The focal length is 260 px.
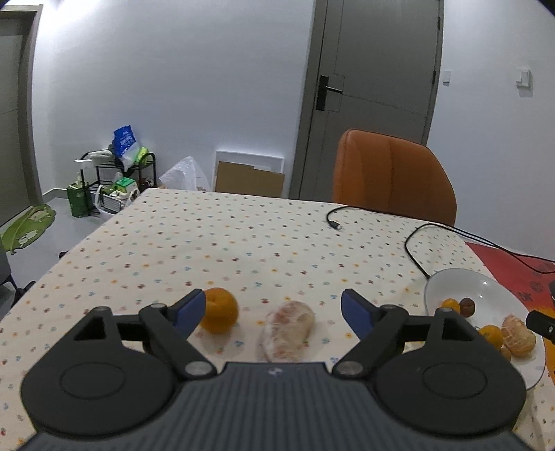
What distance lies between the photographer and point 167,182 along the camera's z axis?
1.52 metres

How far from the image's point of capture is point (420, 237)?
1.467 ft

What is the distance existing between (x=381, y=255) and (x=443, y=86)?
5.170ft

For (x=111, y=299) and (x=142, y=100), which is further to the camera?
(x=142, y=100)

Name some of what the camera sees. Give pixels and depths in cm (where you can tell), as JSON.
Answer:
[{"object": "white plate", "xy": [486, 281], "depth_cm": 27.8}, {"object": "dotted tablecloth", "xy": [215, 243], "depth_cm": 35.8}, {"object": "black cable", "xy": [406, 245]}, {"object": "small orange", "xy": [219, 309], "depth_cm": 21.3}]

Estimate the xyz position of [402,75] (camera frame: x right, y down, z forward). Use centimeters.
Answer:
(82.2, -101.1, 128.8)

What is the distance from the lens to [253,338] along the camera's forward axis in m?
0.23

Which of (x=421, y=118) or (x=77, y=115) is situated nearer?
(x=421, y=118)

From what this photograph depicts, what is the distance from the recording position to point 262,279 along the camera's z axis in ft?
1.00

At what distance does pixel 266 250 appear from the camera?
354mm

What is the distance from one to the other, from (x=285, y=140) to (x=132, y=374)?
1658 millimetres

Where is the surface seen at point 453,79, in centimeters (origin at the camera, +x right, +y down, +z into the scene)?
(108.4, -92.9, 108.0)

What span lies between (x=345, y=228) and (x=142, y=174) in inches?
67.79

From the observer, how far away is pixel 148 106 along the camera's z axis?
1.51 m

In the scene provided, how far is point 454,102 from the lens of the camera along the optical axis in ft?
3.62

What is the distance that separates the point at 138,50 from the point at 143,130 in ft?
2.05

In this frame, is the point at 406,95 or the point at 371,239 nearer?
the point at 371,239

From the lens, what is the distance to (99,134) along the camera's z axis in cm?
161.0
